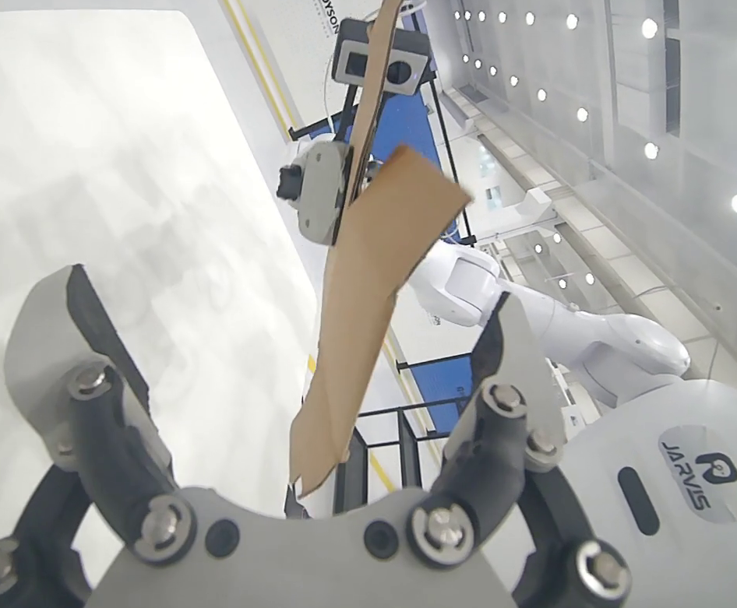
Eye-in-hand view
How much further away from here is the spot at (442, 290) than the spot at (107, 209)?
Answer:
Approximately 18.6 cm.
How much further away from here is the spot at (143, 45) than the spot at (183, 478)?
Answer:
Approximately 5.7 cm.
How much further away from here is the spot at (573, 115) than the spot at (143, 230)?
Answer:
Approximately 488.6 cm.
